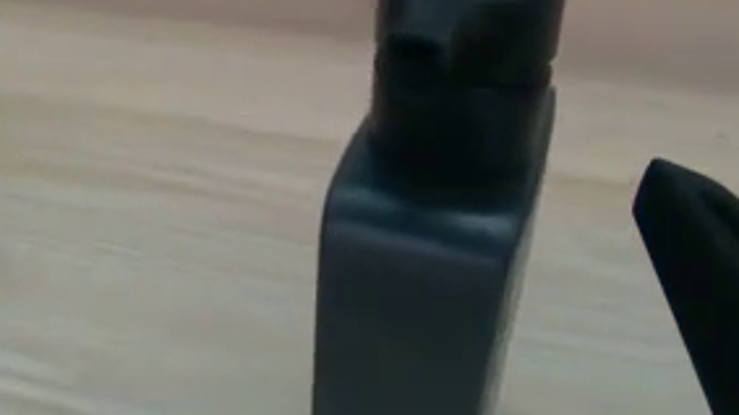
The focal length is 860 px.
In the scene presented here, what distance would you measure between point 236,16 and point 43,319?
212 millimetres

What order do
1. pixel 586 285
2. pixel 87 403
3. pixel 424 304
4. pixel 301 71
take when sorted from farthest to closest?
pixel 301 71 → pixel 586 285 → pixel 87 403 → pixel 424 304

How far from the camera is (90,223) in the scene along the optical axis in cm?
29.5

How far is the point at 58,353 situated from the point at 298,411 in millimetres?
75

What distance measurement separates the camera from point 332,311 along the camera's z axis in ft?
0.527

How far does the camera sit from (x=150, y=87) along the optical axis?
1.205 feet

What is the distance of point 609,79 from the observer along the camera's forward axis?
380mm

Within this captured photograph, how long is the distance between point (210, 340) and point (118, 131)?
125 millimetres

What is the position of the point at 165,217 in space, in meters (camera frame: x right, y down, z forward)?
(-0.072, 0.004, 0.298)

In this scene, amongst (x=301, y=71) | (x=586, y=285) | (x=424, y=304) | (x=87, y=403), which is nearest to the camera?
(x=424, y=304)

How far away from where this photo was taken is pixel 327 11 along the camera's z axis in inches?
16.74

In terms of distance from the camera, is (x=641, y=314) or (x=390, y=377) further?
(x=641, y=314)

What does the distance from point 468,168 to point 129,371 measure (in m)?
0.138

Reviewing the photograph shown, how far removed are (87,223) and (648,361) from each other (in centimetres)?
18.7

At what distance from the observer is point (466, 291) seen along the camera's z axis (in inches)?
5.91

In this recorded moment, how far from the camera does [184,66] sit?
382 millimetres

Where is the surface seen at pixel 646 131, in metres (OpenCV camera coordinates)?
(0.106, -0.029, 0.351)

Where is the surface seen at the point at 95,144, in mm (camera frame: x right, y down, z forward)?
(-109, -25, 332)

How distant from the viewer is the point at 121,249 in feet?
0.932

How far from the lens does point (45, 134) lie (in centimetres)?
33.8

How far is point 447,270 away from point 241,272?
140 mm

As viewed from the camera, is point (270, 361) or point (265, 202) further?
point (265, 202)

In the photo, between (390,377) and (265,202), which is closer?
(390,377)
